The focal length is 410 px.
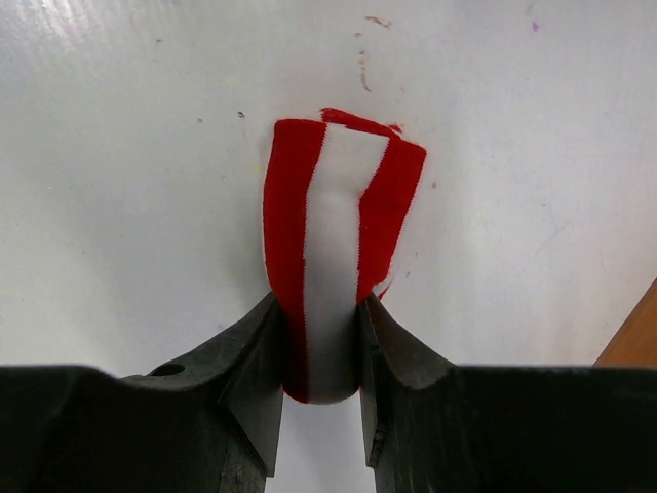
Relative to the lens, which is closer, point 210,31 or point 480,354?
point 210,31

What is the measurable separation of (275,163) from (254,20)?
4.7cm

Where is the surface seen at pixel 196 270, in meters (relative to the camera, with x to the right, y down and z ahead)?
(-0.052, 0.010, 0.149)

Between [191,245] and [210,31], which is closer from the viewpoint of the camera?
[210,31]

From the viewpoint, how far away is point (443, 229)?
0.555ft

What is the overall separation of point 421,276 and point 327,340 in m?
0.072

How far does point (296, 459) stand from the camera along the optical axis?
0.201 meters

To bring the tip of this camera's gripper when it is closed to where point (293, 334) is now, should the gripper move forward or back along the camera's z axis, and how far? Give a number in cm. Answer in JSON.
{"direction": "back", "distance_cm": 3.2}

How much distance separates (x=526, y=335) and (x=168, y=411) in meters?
0.201

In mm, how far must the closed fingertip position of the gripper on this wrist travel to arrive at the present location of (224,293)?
38

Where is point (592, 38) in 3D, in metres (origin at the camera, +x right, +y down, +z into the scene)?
(0.098, -0.079, 0.153)

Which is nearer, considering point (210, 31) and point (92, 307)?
point (210, 31)

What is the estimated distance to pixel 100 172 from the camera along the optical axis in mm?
127

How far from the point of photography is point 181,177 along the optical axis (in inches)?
5.29

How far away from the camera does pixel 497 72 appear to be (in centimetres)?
14.8

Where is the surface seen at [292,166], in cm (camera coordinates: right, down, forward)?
(-1.2, -2.1, 11.1)

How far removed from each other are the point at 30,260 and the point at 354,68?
0.412ft

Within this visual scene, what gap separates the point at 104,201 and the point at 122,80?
0.039m

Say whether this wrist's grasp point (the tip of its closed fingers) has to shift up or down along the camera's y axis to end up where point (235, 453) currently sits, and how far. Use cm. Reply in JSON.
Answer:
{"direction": "down", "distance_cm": 1.9}

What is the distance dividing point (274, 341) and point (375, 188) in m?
0.050

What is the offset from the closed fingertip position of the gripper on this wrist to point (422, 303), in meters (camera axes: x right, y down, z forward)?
(0.044, 0.008, 0.033)

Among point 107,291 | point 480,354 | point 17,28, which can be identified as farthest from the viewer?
point 480,354

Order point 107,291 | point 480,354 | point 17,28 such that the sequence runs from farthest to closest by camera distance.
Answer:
point 480,354, point 107,291, point 17,28

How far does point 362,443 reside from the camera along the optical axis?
0.209 meters

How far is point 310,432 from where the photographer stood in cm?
19.6

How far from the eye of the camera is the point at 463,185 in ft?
0.536

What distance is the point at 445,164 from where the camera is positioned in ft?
0.517
